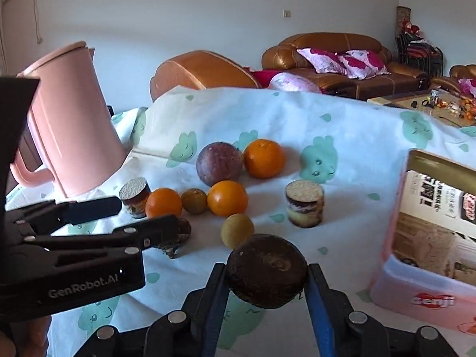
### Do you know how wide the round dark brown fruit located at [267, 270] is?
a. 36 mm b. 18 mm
a.

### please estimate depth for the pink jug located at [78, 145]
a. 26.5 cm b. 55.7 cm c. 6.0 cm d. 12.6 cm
a.

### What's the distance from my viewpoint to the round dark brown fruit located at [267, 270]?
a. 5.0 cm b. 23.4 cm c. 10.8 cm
c.

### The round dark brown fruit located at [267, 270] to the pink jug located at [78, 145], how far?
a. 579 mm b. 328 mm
b.

